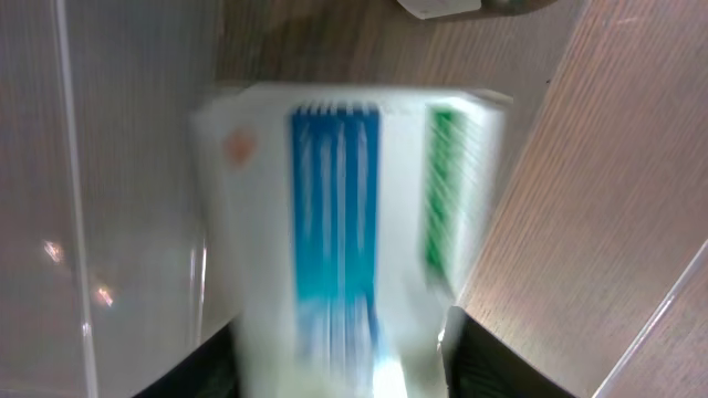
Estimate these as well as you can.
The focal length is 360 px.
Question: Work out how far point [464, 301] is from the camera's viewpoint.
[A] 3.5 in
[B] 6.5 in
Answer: [B] 6.5 in

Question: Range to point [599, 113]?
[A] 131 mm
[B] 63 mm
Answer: [A] 131 mm

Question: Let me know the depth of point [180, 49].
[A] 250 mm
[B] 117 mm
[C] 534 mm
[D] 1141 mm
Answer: [B] 117 mm

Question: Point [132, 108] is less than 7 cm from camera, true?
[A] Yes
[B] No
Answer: [B] No

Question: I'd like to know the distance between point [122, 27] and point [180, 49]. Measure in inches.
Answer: 0.7 in

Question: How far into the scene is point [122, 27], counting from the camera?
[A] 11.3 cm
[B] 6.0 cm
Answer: [A] 11.3 cm

